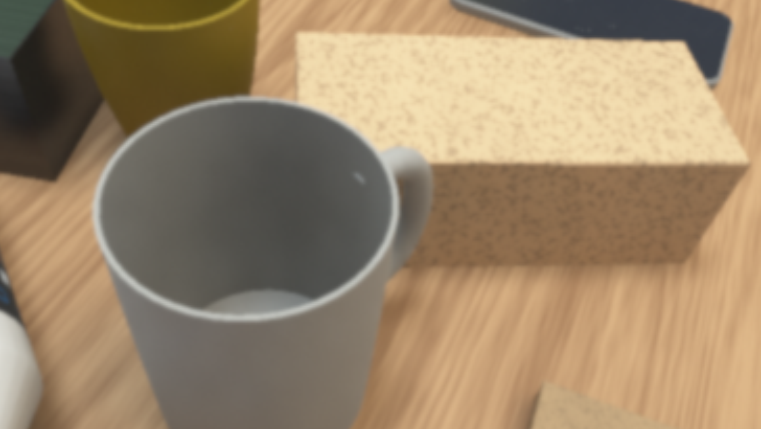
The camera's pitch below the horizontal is 48°.
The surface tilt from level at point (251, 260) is 88°.
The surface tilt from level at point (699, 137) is 0°.
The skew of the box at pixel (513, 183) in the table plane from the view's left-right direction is 5°.
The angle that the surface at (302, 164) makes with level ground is 90°.
